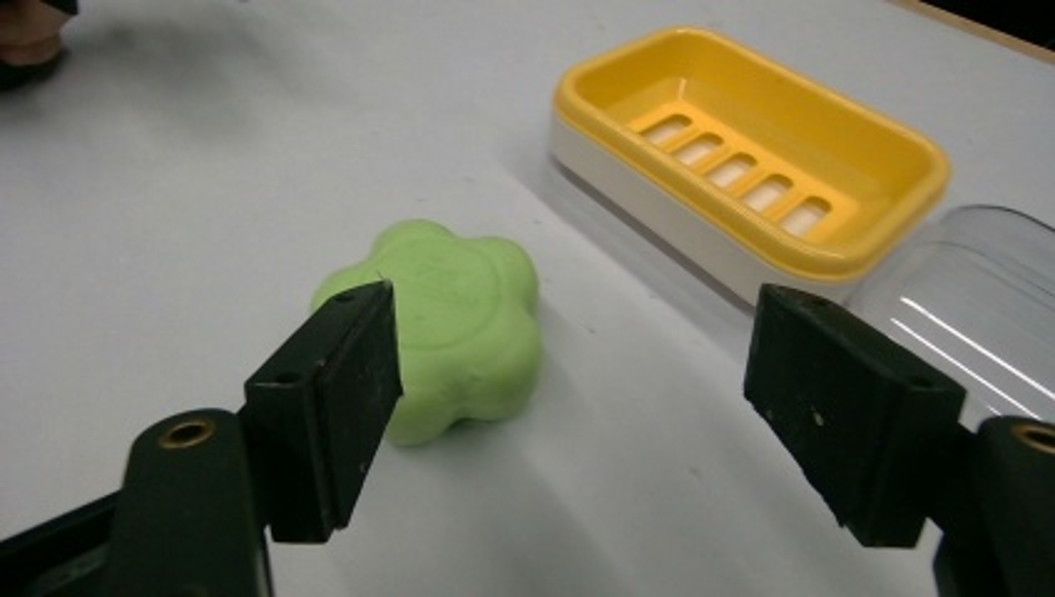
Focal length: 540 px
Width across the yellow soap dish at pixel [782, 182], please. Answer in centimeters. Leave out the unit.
12.6
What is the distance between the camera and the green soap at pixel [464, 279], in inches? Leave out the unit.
5.7
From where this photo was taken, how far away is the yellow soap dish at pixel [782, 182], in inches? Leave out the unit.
8.6
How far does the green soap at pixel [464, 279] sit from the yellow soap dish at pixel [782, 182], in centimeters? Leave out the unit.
14.8
